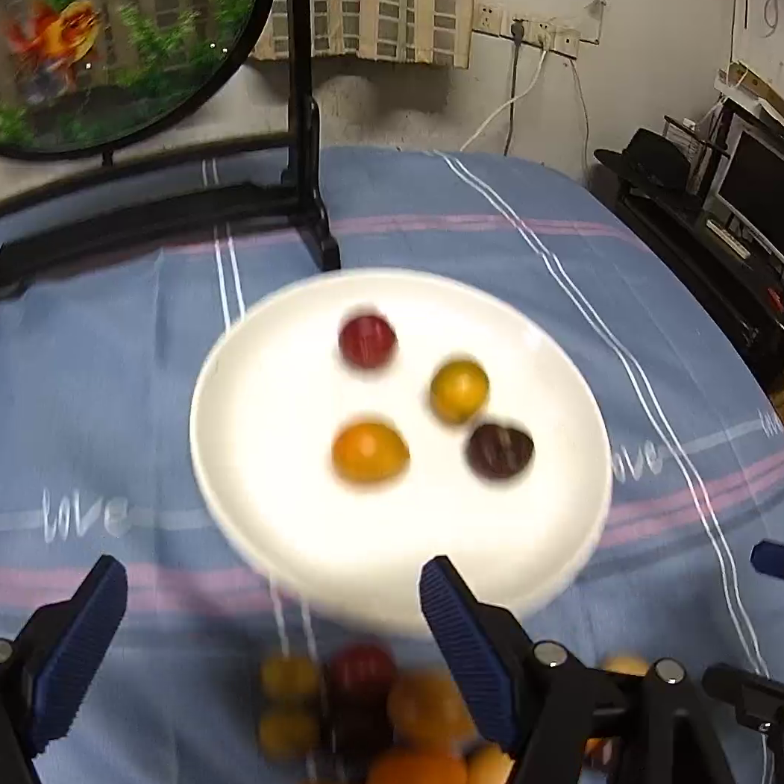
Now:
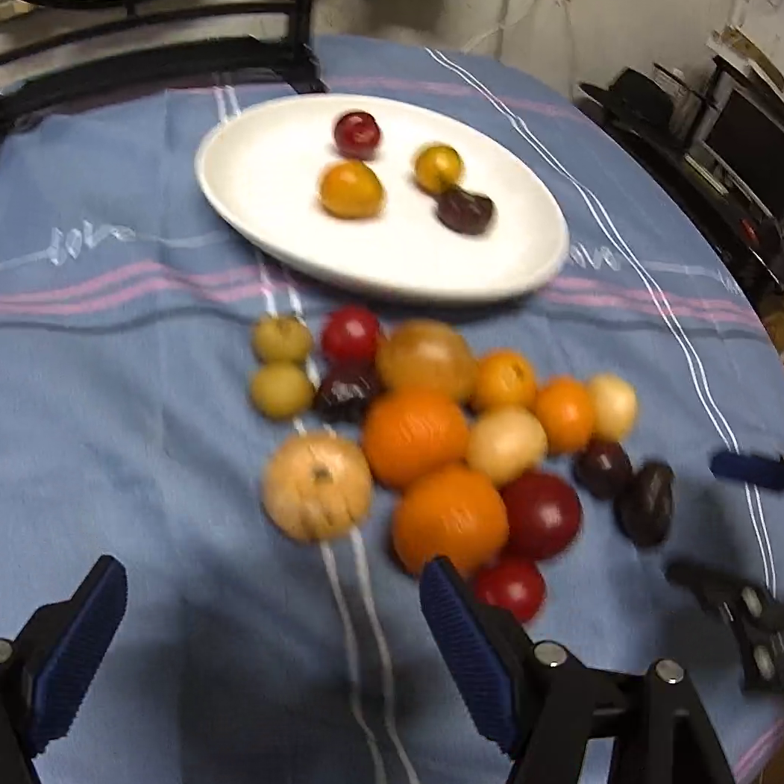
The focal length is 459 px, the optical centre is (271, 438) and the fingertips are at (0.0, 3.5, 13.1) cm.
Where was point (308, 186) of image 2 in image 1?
[321, 434]
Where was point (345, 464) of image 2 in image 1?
out of view
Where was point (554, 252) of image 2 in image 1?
[600, 503]
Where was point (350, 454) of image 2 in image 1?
out of view
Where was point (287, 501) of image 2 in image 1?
out of view
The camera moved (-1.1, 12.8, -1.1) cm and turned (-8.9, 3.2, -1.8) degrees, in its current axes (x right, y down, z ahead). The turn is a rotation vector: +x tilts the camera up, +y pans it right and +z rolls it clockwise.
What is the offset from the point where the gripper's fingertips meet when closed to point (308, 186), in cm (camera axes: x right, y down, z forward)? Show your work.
Same point in image 1: (321, 434)
Lens distortion: too large to triangulate
Depth by eye ≈ 28.6 cm
Right of the camera ≈ 2.6 cm
Down from the camera ≈ -17.6 cm
Offset = (right, down, depth) − fingertips = (2.6, -17.6, 28.6) − (0.0, 3.5, 13.1) = (2.6, -21.1, 15.5) cm
Between the fingers? no
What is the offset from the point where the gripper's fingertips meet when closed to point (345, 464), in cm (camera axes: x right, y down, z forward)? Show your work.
Same point in image 1: out of view, so can't triangulate
Depth by eye ≈ 17.7 cm
Right of the camera = (x − centre x) × depth ÷ focal length = (345 − 271) × 17.7 ÷ 459 = 2.9 cm
Down from the camera = (y − centre y) × depth ÷ focal length = (464 − 438) × 17.7 ÷ 459 = 1.0 cm
Offset = (right, down, depth) − fingertips = (2.9, 1.0, 17.7) − (0.0, 3.5, 13.1) = (2.9, -2.5, 4.6) cm
Between the fingers? no
